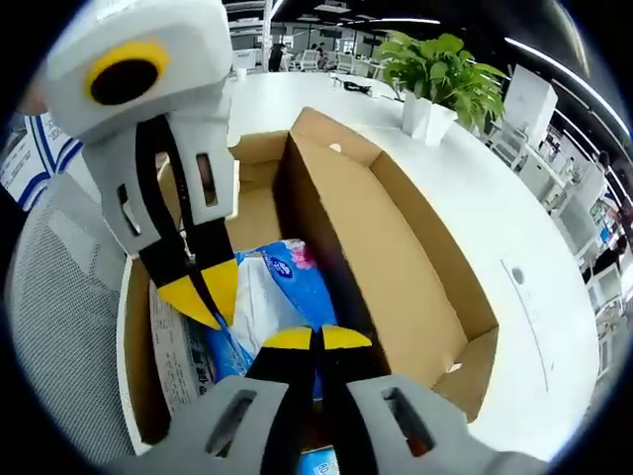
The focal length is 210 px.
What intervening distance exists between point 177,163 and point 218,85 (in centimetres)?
4.2

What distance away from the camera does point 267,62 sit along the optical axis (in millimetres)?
1527

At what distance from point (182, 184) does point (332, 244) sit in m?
0.103

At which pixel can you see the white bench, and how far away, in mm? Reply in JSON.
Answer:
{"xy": [475, 178], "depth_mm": 421}

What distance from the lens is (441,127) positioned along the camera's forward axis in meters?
0.452

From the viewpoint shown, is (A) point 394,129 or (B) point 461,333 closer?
(B) point 461,333

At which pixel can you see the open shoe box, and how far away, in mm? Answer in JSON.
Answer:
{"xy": [396, 257], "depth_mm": 175}

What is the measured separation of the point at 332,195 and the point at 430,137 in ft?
1.624

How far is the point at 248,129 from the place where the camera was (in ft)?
1.446

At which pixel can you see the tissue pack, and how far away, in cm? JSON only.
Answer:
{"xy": [272, 287], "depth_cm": 13.9}

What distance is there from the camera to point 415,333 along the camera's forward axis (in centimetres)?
11.9

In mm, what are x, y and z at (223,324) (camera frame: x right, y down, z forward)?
(-58, 55, 110)

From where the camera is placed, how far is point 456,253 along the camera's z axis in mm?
201

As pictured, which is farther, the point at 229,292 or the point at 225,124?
the point at 229,292

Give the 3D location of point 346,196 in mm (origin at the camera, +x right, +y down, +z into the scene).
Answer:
(28, -36, 195)

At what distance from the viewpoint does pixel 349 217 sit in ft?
0.554

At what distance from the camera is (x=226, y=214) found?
0.096 m

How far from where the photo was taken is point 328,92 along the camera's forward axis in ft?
2.459

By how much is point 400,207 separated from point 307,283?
0.626 ft

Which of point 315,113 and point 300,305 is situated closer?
point 300,305
